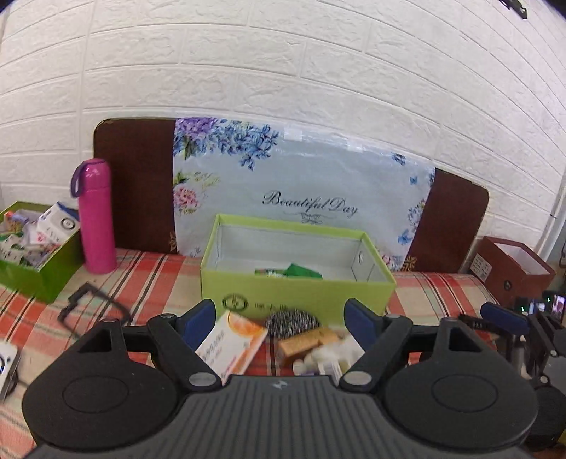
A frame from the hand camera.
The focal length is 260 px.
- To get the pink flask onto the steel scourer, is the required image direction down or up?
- down
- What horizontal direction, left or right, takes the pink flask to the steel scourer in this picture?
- right
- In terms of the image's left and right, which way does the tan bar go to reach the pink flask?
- left
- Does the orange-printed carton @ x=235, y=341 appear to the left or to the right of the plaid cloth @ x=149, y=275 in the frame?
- right
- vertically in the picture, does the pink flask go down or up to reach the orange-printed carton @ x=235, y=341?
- down
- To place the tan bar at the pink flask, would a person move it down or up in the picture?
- up
